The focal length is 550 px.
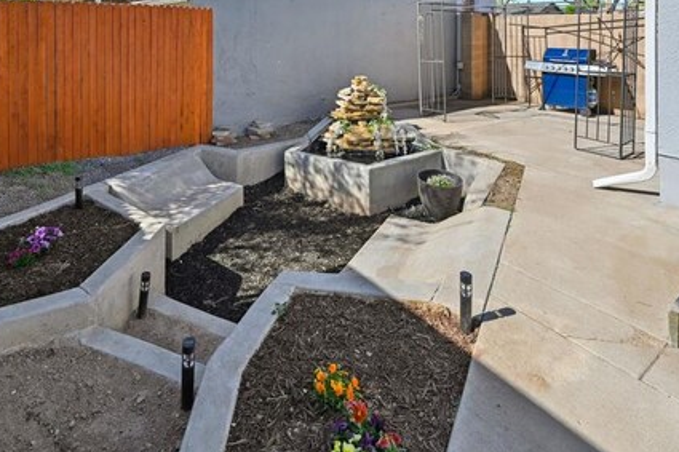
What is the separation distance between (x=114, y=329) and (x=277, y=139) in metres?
5.15

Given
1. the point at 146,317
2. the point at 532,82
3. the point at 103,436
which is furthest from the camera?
the point at 532,82

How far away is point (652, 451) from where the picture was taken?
2.53 meters

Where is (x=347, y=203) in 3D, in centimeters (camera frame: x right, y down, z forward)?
(8, -28, 661)

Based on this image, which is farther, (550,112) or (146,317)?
(550,112)

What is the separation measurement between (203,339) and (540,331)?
6.92 feet

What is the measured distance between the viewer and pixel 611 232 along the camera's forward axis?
4.76 meters

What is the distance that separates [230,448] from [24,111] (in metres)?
5.17

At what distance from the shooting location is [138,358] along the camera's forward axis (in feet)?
9.86

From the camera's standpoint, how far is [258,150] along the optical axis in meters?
7.42

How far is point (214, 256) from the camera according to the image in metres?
5.35

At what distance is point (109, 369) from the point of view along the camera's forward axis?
2.94 metres

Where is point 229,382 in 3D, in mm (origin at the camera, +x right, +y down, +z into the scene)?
(-532, 743, 2630)

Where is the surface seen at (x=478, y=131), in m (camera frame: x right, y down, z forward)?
(2.19, -1.52, 8.92)

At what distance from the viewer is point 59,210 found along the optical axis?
15.3 ft

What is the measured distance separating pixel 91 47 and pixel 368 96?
11.7ft

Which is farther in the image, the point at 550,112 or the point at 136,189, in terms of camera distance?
the point at 550,112

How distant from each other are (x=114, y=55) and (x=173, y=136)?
1.35 meters

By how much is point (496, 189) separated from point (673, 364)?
307 cm

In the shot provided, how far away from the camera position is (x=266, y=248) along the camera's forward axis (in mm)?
5564

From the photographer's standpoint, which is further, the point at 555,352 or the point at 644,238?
the point at 644,238

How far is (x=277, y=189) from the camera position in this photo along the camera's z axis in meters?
7.31

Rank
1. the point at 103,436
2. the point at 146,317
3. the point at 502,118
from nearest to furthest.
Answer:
the point at 103,436, the point at 146,317, the point at 502,118
